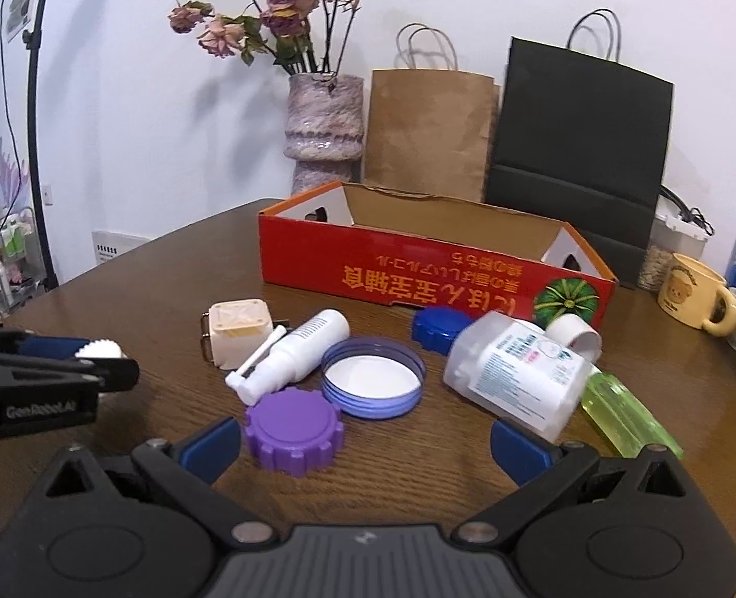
[request] Between the point at (445, 227) and the spray bottle @ (296, 351), what's closest to the camera? Answer in a sentence.
[reply] Of the point at (445, 227) and the spray bottle @ (296, 351), the shallower in depth is the spray bottle @ (296, 351).
[request] Compare the point at (325, 166) with the purple lid @ (373, 377): which one is closer to the camera? Answer in a sentence.
[reply] Looking at the point at (325, 166) and the purple lid @ (373, 377), the camera sits closer to the purple lid @ (373, 377).
[request] Looking at this photo, would you say the toppled white bottle @ (518, 374) is nearer to the camera than the purple cap @ (293, 439)?
[reply] no
[request] Given 1000 mm, is the point at (202, 159) nearer the camera than that?
[reply] yes
[request] What distance is the point at (518, 34) from the camera at (mm)? Answer in a sentence.
[reply] The estimated depth of the point at (518, 34) from the camera is 501 mm.
[request] Next, the distance between the point at (445, 227) and the toppled white bottle @ (518, 374). In mm, please. Answer in a sentence.
[reply] The 3D distance between the point at (445, 227) and the toppled white bottle @ (518, 374) comes to 361 mm.
[request] distance camera the point at (542, 405)
In mm, please. Tell me briefly.
[reply] The point at (542, 405) is at a depth of 198 mm.
